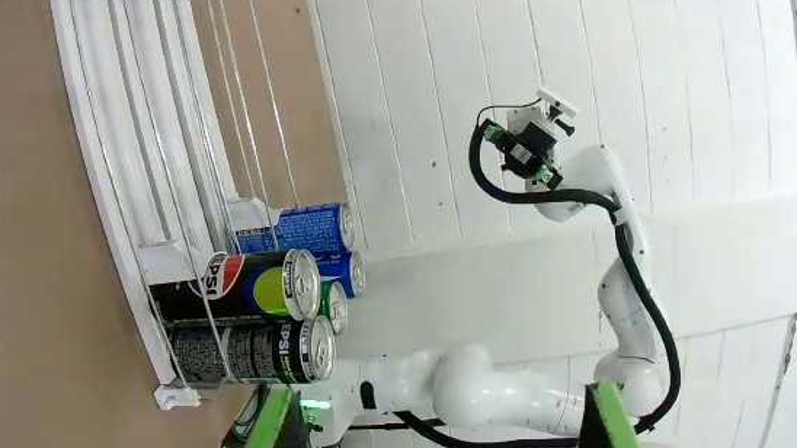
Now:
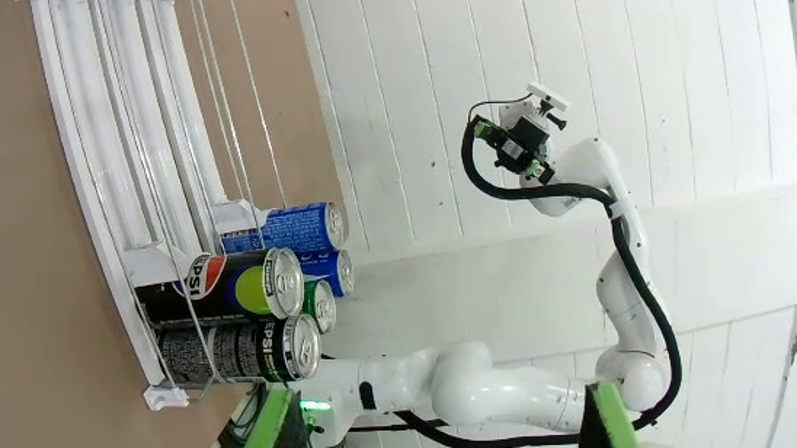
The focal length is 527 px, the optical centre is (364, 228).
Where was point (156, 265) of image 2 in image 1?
[172, 263]
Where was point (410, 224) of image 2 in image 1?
[410, 224]
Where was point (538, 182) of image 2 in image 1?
[546, 187]
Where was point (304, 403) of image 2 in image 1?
[304, 402]
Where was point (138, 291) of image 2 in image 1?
[153, 289]
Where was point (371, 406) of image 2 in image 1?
[371, 406]
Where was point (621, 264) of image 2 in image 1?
[624, 270]
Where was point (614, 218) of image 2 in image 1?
[618, 225]
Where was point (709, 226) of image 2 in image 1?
[706, 234]
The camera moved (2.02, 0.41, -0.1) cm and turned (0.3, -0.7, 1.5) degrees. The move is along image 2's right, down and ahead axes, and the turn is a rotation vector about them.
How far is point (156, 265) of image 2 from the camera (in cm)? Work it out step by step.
Same point in image 1: (172, 263)
Lens distortion: too large to triangulate
Depth by eye ≈ 40.1 cm
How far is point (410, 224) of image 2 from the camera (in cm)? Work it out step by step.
Same point in image 1: (410, 224)
Lens distortion: small
Corrected for the turn = (410, 224) rotated by (-0.3, 0.7, -1.5) degrees = (416, 225)
Shift in x = 416 - 410 = 6 px, too small to triangulate
Depth by eye ≈ 199.2 cm
